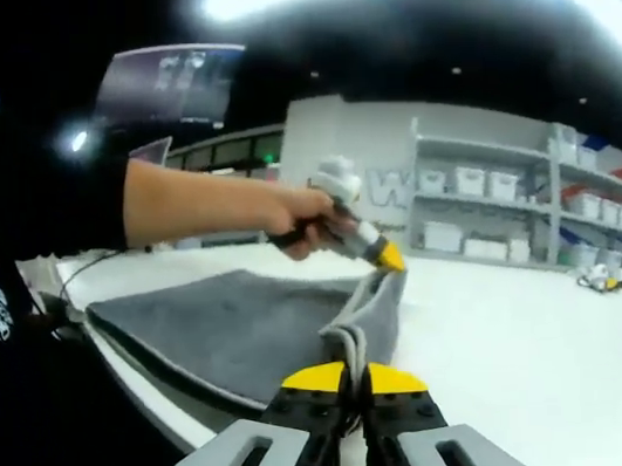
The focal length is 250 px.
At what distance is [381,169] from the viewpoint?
9.500ft

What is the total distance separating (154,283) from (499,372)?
49.9cm

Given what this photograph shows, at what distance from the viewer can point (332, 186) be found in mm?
345

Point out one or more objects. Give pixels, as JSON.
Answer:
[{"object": "grey towel", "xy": [226, 328]}]

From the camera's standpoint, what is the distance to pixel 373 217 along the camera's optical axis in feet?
9.60

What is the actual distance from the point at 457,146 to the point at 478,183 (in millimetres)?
445

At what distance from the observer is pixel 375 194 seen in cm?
291.6

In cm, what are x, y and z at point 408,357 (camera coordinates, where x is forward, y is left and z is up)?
(19.2, -8.5, -11.3)

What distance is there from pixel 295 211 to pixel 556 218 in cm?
292.4

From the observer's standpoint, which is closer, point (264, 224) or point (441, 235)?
point (264, 224)

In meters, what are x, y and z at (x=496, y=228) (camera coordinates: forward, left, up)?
(2.351, -2.167, 0.085)

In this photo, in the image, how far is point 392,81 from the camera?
2.68m

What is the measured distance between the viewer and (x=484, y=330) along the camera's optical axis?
236 millimetres

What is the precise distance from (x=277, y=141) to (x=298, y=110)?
901 mm

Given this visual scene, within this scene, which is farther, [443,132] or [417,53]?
[443,132]

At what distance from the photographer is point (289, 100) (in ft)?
10.78

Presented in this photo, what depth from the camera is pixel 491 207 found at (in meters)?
2.36

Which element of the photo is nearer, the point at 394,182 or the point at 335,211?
the point at 335,211
